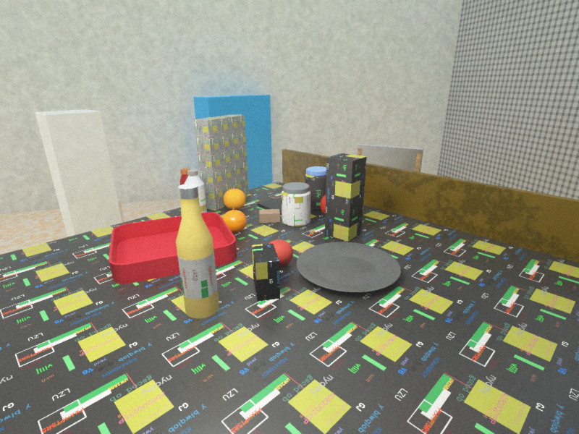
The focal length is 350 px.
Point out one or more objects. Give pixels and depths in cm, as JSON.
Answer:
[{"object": "bottle", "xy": [196, 257], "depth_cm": 56.6}, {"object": "box", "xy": [269, 215], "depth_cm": 101.3}, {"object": "jar", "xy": [316, 185], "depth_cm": 107.5}]

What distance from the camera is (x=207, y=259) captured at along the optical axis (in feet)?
1.897

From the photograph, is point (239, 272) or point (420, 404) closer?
point (420, 404)

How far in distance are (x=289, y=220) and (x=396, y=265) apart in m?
0.340

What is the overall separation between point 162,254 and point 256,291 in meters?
0.306

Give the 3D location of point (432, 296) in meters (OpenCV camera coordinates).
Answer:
(0.272, 0.152, 0.662)

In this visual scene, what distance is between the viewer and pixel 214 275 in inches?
23.79

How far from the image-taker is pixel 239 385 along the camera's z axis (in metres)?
0.471

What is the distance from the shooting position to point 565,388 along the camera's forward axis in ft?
1.515

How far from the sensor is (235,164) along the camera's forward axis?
1177 millimetres

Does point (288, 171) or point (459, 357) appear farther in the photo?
point (288, 171)

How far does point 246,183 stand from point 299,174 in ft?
0.808

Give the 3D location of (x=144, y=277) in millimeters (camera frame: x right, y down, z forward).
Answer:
(-302, 126, 724)

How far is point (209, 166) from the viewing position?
1.073m

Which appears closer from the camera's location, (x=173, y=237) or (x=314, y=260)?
(x=314, y=260)

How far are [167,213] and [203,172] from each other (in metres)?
0.173

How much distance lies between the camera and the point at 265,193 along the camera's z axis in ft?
4.243

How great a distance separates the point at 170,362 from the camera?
0.513 meters
